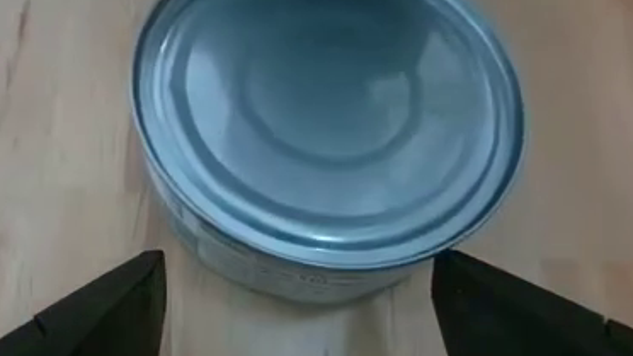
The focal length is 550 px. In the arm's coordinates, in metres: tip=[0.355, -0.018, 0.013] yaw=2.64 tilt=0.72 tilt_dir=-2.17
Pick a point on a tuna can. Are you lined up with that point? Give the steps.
Tuna can: pixel (325, 91)
Going straight down, the gripper lands at: (303, 270)
Offset right in the picture: about 0.006 m
Offset up in the picture: about 0.040 m
Picture right, in the arm's axes = (cos(yaw), sin(yaw)) = (cos(2.64), sin(2.64)) = (-0.877, 0.481)
Picture up, in the arm's axes = (-sin(yaw), cos(yaw)) = (-0.481, -0.877)
Move = offset right * picture right + offset up * picture up = 0.006 * (-0.877, 0.481) + 0.040 * (-0.481, -0.877) = (-0.025, -0.032) m
Goal = tip + move = (0.355, -0.018) + (-0.025, -0.032) = (0.330, -0.050) m
Length of the move = sqrt((-0.025)^2 + (-0.032)^2) = 0.041 m
Lined up (within 0.02 m)? 0.041 >= 0.02, so no
